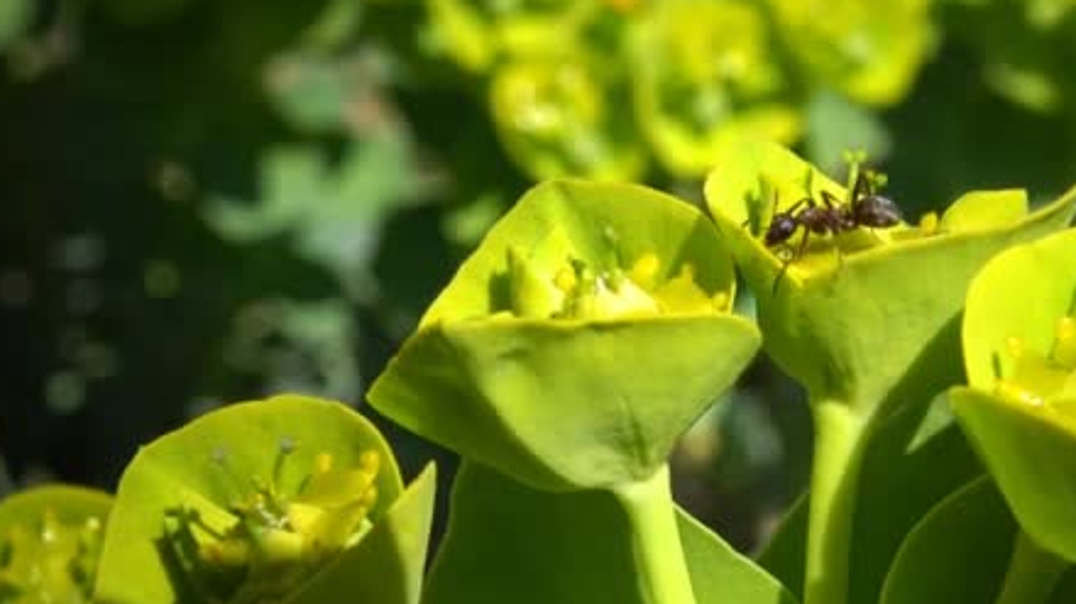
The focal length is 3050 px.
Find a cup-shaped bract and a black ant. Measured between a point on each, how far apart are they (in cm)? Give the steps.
Cup-shaped bract: pixel (573, 338), depth ≈ 10.7 cm
Black ant: pixel (830, 216), depth ≈ 12.4 cm
Difference in the image plane ≈ 1.1 cm
Depth difference = 12.4 - 10.7 = 1.7 cm
Straight-line distance = sqrt(difference in the image plane^2 + depth difference^2) = sqrt(1.1^2 + 1.7^2) = 2.0 cm
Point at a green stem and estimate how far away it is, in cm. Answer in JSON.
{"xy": [666, 580], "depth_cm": 11.7}
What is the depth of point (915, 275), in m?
0.11
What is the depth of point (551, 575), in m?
0.12
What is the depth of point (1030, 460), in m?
0.11
